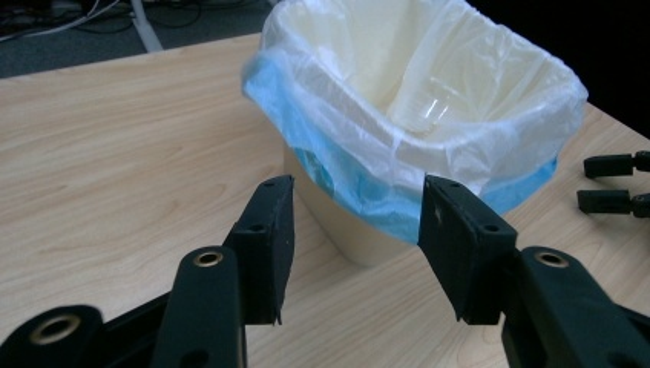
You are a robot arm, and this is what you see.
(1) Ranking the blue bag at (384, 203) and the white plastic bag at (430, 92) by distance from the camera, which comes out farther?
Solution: The white plastic bag.
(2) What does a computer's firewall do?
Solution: It monitors network traffic and blocks connections that aren't allowed by its rules.
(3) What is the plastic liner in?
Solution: The plastic liner is in the bin, with its edge folded over the rim.
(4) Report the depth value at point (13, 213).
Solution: 25.8 cm.
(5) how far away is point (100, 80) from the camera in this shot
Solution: 36.8 cm.
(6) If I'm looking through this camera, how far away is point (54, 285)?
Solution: 23.0 cm.
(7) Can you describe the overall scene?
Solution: A black two-fingered gripper is reaching toward a work surface with a pale wood-grain finish. Past its fingers is a pale container lined with thin plastic, and another pair of black prongs pokes in from the right. The background is dark, with some cables near the top left.
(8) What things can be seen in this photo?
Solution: A lined bin, a wooden-looking table, black gripper fingers, two more black prongs at the right, and some cables in the background are in view.
